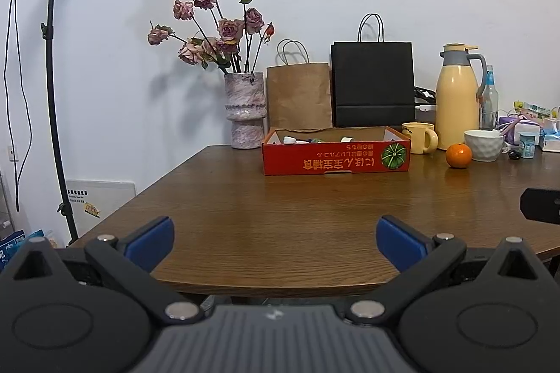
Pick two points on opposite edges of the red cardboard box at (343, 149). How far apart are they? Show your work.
Physical size ≈ 32.8 cm
Opposite edges: (262, 151), (410, 149)
Apparent size = √((410 - 262)² + (151 - 149)²) = 148 px
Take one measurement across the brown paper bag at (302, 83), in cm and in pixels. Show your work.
Physical size ≈ 21.1 cm
Opposite edges: (266, 86), (330, 82)
Apparent size = √((330 - 266)² + (86 - 82)²) = 64 px
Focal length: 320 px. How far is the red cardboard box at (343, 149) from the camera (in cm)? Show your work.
Distance from the camera = focal length × physical size / apparent size = 320 × 32.8 / 148 = 70.9 cm
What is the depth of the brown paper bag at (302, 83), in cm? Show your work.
Distance from the camera = focal length × physical size / apparent size = 320 × 21.1 / 64 = 105.5 cm
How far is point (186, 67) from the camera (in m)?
1.105
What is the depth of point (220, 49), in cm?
89.3
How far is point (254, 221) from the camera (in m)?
0.466
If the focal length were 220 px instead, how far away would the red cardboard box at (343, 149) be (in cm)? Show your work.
Distance from the camera = focal length × physical size / apparent size = 220 × 32.8 / 148 = 48.8 cm
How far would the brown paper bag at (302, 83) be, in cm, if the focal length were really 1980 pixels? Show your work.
Distance from the camera = focal length × physical size / apparent size = 1980 × 21.1 / 64 = 652.8 cm
